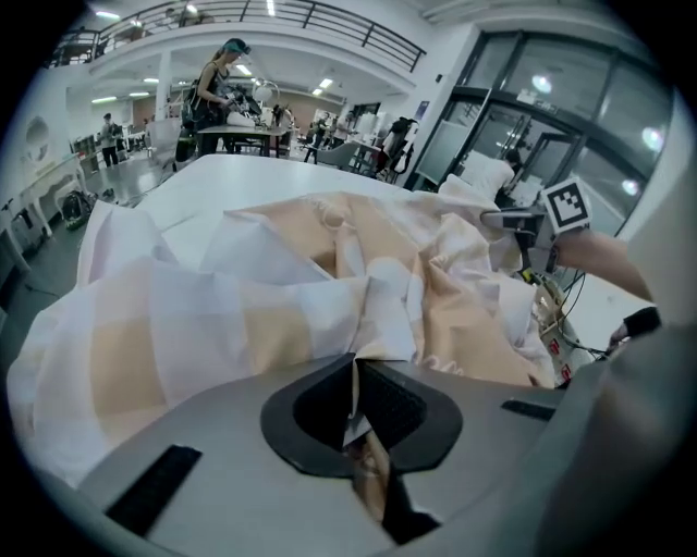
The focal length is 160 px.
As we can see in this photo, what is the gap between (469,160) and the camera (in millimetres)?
2050

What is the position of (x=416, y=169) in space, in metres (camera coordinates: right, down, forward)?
(1.444, -2.369, 3.145)

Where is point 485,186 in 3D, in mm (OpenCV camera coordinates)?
(2038, -1358, 1912)

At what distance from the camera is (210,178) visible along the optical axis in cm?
22.5

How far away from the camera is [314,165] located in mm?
423

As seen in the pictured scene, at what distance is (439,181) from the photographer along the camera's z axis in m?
2.681

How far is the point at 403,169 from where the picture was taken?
2747mm

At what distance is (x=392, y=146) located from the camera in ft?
9.062

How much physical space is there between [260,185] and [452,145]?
365.0 cm

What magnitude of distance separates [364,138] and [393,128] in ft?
3.533

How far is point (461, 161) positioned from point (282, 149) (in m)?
2.929

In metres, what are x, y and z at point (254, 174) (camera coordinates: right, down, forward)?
(-0.203, -0.211, 0.281)

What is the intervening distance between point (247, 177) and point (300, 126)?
8115 mm

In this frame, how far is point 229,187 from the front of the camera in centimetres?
22.6

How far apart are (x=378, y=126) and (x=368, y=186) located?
14.513ft

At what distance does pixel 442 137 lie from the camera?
7.921ft

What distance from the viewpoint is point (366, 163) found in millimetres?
2875
